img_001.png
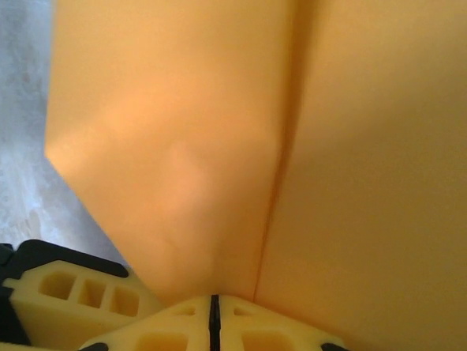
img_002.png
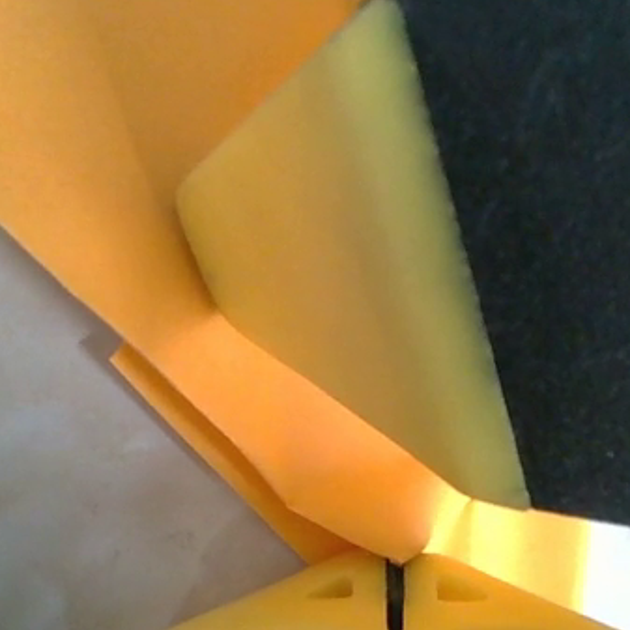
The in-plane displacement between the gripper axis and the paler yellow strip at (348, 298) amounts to 0 in to the left and 2 in up.
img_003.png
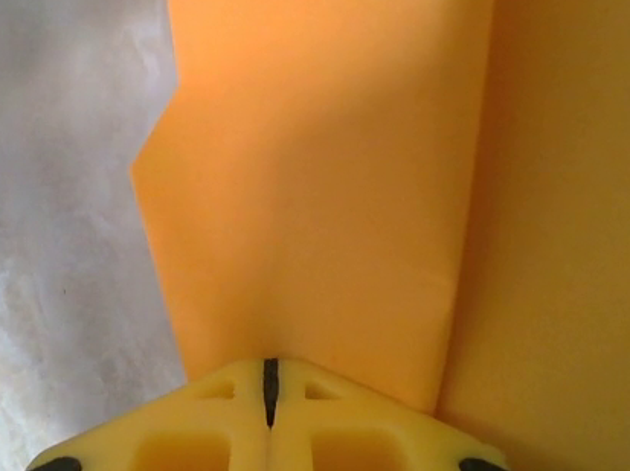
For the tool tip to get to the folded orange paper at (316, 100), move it 0 in to the right, 2 in up and 0 in forward.
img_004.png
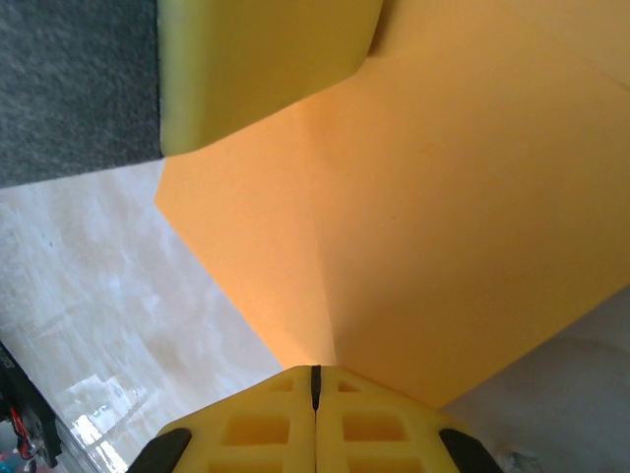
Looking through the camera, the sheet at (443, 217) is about 3 in away.
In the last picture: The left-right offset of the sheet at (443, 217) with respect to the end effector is 1 in to the right.
